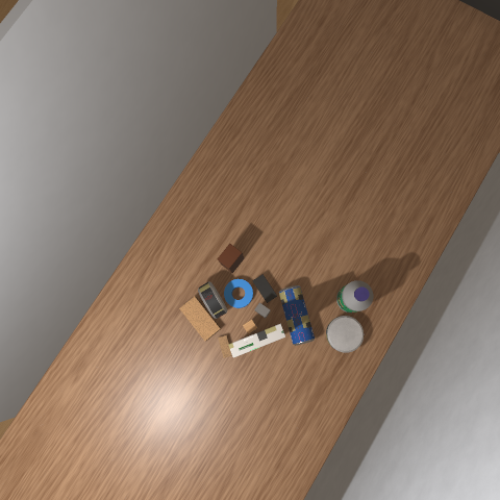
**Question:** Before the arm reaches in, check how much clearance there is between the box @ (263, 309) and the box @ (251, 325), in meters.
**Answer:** 0.02

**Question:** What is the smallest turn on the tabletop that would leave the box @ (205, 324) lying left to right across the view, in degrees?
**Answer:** 51

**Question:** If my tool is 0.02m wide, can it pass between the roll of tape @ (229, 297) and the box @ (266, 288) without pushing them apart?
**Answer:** no

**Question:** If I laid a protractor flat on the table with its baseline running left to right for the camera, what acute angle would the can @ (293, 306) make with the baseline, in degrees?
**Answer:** 75

